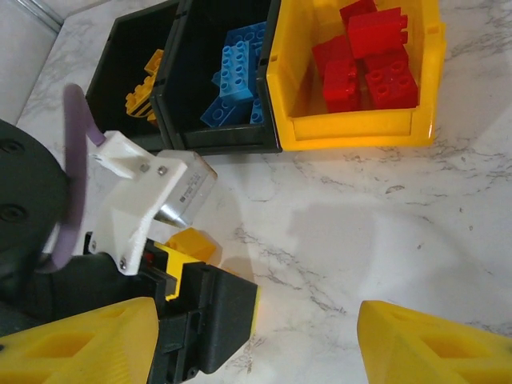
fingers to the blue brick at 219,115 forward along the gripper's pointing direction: 0.278 metres.
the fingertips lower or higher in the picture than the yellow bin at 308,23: Lower.
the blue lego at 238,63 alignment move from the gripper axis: 0.021 metres to the left; 0.060 metres up.
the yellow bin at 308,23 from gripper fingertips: 0.296 metres.
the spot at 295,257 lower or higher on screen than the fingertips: Higher.
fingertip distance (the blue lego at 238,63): 0.285 metres.
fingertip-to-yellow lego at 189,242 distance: 0.217 metres.
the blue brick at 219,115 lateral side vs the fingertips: Left.
